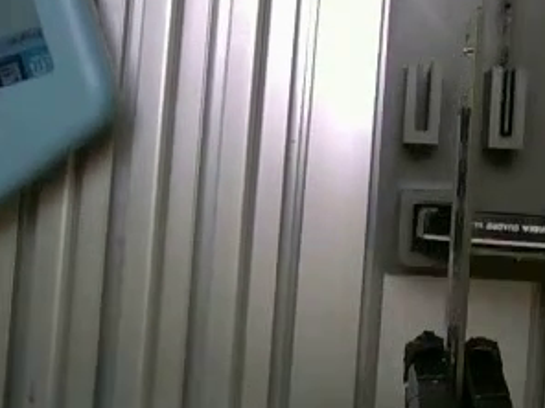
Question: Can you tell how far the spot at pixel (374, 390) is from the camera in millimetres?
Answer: Roughly 334 mm.

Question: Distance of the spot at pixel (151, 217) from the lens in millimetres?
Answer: The depth is 343 mm.

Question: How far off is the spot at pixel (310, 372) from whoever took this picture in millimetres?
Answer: Around 338 mm.

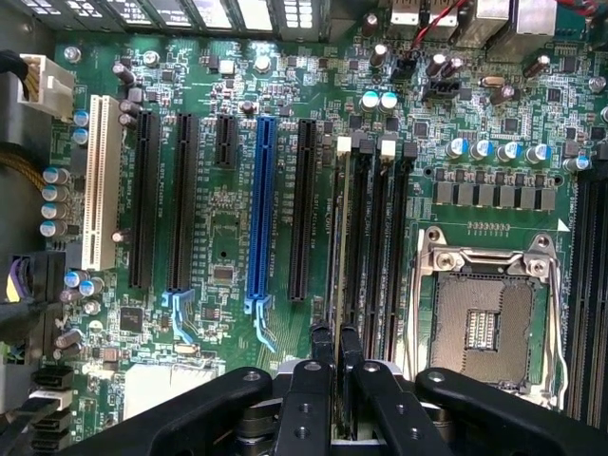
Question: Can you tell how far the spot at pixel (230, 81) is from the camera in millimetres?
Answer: Roughly 192 mm.

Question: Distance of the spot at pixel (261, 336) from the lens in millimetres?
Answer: The depth is 178 mm.

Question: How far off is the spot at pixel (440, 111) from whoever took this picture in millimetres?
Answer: Around 190 mm.

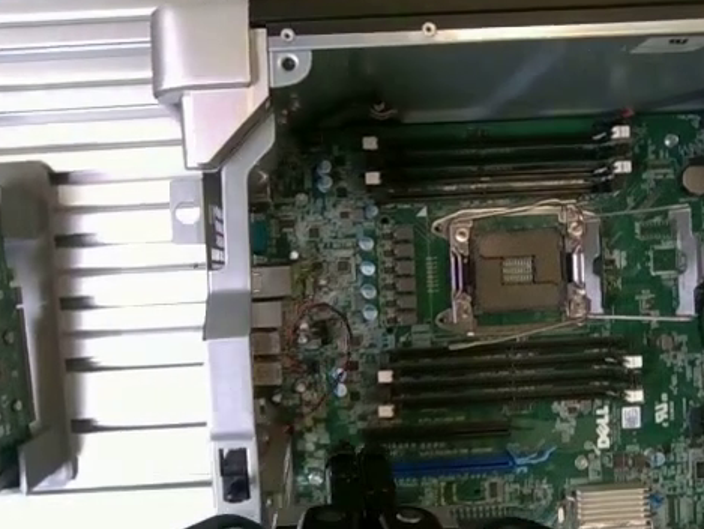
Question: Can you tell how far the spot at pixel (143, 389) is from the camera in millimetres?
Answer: Roughly 365 mm.

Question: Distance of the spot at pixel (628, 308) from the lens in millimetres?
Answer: The depth is 372 mm.

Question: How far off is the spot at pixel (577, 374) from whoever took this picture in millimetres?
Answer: Around 365 mm.

